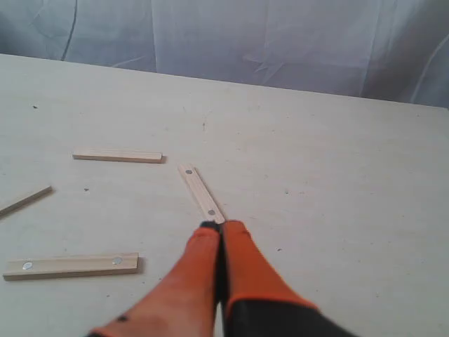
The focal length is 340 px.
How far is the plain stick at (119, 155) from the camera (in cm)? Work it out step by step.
Actual size ≈ 11.3 cm
Opposite edges: (74, 153), (162, 158)
Size in the image = √((162 − 74)² + (158 − 153)²) = 88 px
Depth = focal length × actual size / size in the image = 340 × 11.3 / 88 = 43.7 cm
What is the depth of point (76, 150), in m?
0.46
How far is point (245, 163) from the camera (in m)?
0.47
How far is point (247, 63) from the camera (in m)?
0.80
